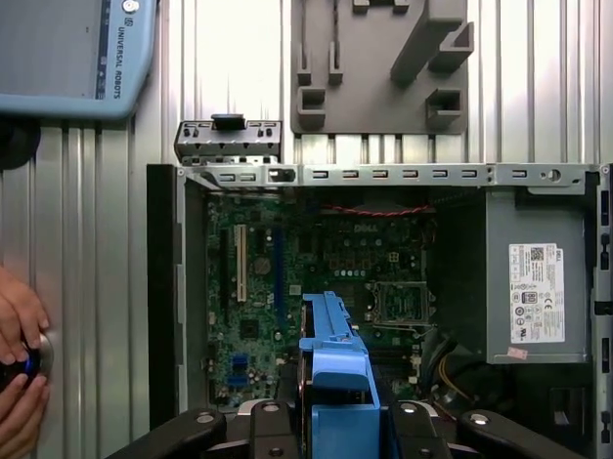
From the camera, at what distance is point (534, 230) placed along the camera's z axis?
299mm

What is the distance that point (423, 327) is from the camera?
0.438 metres

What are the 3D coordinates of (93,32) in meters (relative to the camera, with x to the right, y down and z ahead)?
(-0.236, -0.219, 0.426)

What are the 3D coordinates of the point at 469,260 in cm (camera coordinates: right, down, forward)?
(13.9, 2.6, 32.8)

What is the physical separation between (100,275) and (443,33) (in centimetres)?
44.4

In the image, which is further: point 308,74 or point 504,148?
point 504,148

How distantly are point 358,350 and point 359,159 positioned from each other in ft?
1.131

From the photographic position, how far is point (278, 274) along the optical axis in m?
0.433

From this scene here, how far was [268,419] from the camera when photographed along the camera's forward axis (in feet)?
0.331

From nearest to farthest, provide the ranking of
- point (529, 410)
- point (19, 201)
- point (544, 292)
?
1. point (544, 292)
2. point (529, 410)
3. point (19, 201)

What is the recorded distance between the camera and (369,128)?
0.450 metres

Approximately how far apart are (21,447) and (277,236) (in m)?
0.377

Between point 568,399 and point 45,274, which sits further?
point 45,274

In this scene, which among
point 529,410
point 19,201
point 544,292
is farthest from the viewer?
point 19,201

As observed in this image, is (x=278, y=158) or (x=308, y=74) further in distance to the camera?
(x=308, y=74)

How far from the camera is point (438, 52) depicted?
1.366ft

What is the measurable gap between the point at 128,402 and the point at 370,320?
302 millimetres

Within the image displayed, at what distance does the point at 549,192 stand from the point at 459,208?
78 mm

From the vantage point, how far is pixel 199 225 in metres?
0.394

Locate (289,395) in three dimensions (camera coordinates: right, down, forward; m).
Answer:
(-0.005, 0.052, 0.121)

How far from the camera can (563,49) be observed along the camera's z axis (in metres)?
0.461

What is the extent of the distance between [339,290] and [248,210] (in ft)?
0.448

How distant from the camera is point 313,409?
11.5 centimetres
